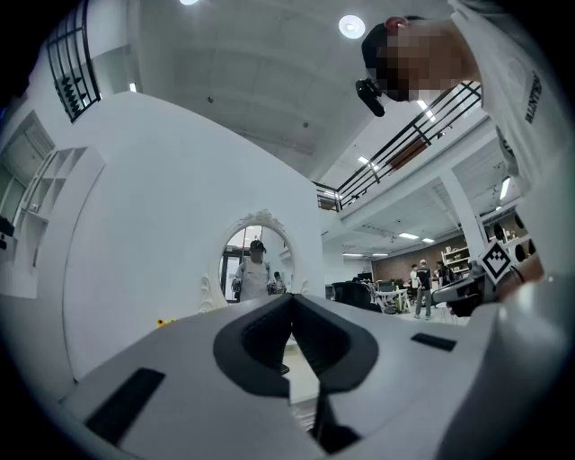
[INFO] estimated depth of the point at x=256, y=192 (cm): 95.1
[INFO] measured distance the point at x=323, y=122 to the point at x=301, y=225 (cm): 423.2
[INFO] camera distance difference the point at x=358, y=251 vs the point at x=309, y=219 (cm): 413.0
[INFO] straight-line distance the point at x=385, y=148 to the point at x=256, y=192 (cm): 318.0
[INFO] the point at x=286, y=175 or the point at x=323, y=122 farther away: point at x=323, y=122
